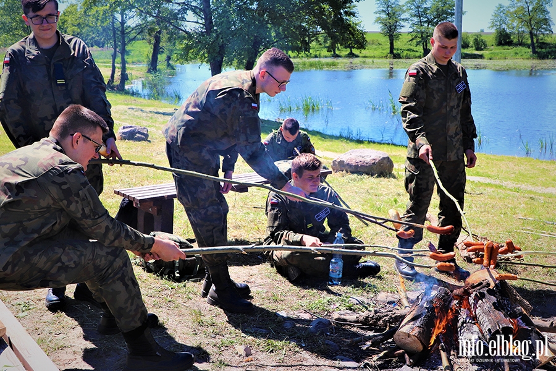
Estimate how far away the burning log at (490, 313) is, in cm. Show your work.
Edges: (479, 290), (501, 334)
True size ≈ 31.1 cm
Size in pixels = √((501 - 479)² + (334 - 290)²) = 49 px
Focal length ≈ 480 px
Distance from the camera = focal length · true size / size in pixels = 480 · 31.1 / 49 = 304.7 cm
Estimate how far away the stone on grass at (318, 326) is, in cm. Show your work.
Edges: (309, 327), (331, 323)
True size ≈ 18.3 cm
Size in pixels = √((331 - 309)² + (327 - 323)²) = 22 px
Distance from the camera = focal length · true size / size in pixels = 480 · 18.3 / 22 = 399.3 cm
